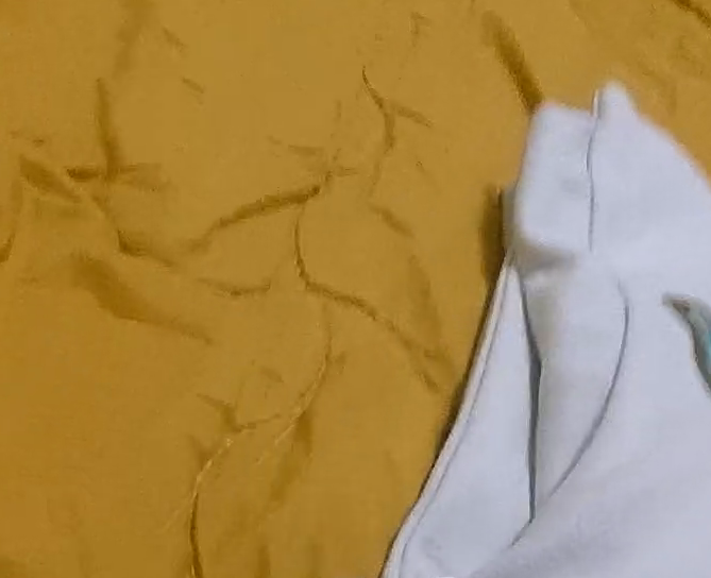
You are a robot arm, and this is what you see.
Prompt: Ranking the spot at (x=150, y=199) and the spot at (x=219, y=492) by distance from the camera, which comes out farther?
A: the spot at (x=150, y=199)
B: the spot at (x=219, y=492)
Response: A

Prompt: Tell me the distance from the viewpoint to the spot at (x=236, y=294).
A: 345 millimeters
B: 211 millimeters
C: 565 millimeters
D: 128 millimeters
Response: B

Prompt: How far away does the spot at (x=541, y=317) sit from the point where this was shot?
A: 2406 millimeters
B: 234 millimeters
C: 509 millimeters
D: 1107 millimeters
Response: B

